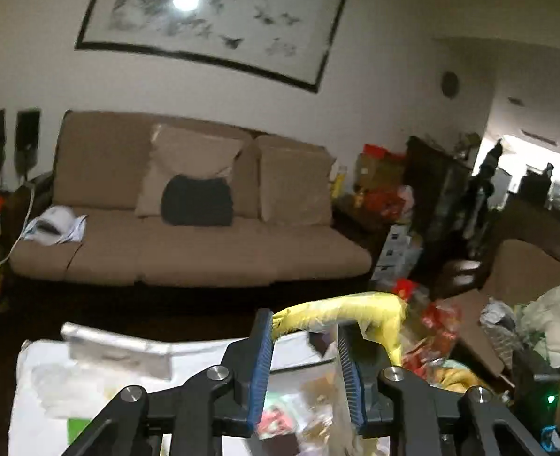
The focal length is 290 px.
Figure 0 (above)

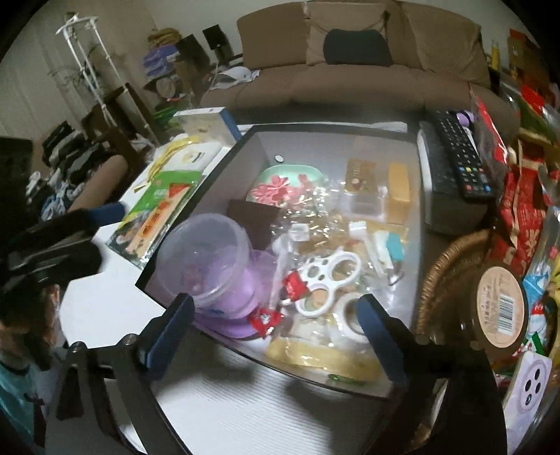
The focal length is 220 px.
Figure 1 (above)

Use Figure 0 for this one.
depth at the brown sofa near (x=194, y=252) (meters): 1.21
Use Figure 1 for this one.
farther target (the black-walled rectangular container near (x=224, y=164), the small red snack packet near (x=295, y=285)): black-walled rectangular container
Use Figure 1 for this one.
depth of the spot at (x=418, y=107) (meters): 0.65
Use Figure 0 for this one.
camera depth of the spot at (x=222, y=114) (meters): 1.71
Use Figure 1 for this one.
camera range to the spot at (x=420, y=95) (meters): 0.63
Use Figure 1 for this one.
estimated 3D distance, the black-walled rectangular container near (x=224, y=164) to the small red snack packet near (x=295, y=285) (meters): 0.21
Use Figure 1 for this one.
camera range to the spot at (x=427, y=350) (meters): 0.06
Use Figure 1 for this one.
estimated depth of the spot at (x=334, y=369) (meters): 0.17
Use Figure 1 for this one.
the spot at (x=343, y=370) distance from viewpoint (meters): 0.17
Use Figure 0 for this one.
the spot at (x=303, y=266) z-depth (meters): 1.40
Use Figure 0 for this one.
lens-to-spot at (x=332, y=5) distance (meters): 1.66
